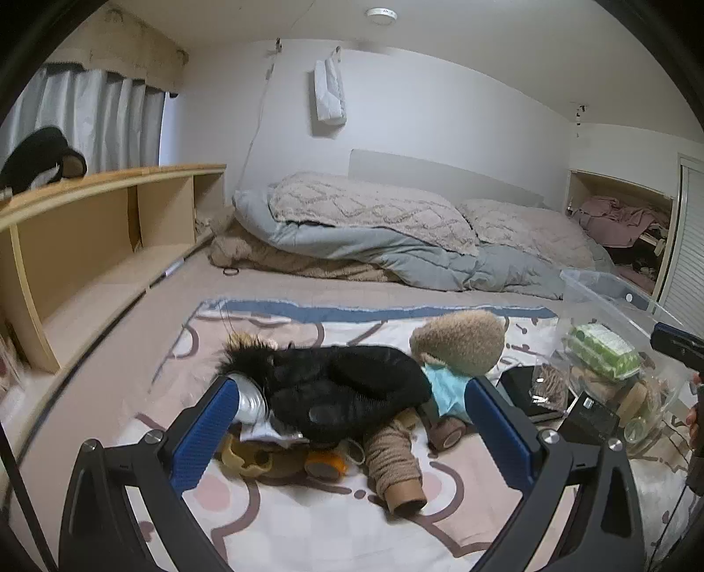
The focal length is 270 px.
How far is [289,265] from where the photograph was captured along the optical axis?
0.769m

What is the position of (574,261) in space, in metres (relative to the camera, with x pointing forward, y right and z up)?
(0.853, 0.973, 0.174)

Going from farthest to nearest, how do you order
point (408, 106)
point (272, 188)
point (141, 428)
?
point (408, 106)
point (272, 188)
point (141, 428)

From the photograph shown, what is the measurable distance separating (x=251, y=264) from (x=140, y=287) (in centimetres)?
33.9

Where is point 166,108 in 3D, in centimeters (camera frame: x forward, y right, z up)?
(79.9, -85.5, 90.8)

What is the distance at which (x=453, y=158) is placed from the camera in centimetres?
110.0

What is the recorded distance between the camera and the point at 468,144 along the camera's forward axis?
1069mm

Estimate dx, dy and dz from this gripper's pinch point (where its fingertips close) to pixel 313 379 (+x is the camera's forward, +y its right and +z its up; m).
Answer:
(0.143, -0.037, -0.047)

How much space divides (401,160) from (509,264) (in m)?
0.660

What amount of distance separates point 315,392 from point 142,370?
30.0cm

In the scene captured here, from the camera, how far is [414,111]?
3.225 feet

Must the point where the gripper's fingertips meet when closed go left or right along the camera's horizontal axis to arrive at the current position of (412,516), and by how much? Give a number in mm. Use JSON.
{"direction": "right", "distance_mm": 66}

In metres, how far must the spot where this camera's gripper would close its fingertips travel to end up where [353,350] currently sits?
0.185

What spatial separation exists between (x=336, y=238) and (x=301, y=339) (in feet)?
1.199

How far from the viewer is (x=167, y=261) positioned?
671 mm

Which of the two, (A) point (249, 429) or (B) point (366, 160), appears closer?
(A) point (249, 429)

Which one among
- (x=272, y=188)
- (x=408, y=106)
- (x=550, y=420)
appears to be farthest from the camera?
(x=408, y=106)

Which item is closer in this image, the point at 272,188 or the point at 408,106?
the point at 272,188

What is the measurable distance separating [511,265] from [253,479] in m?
0.936

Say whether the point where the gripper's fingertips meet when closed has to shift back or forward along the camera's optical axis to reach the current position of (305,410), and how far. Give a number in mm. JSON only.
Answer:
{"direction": "forward", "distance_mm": 91}

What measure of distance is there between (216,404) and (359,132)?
1215 mm

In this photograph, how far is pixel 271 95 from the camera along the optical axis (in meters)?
0.885

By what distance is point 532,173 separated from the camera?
1146 millimetres

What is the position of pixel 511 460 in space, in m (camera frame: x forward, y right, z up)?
(0.065, 0.053, -0.052)

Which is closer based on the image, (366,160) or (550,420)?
(550,420)

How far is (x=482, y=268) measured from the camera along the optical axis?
0.802 metres

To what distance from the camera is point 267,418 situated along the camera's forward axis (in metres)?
0.241
